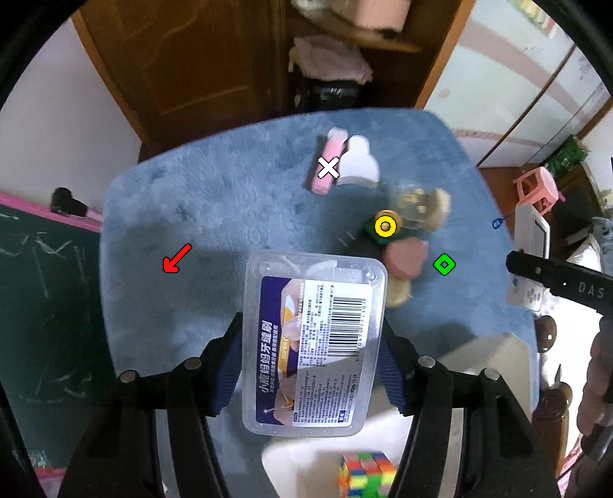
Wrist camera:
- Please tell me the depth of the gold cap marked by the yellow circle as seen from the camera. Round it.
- About 10 inches
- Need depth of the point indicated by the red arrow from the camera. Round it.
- About 10 inches
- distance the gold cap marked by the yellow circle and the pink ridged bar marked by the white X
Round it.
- About 4 inches
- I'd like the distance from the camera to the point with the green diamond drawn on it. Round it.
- About 11 inches
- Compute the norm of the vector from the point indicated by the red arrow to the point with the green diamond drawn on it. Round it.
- About 14 inches
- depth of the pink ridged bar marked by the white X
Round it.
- About 11 inches
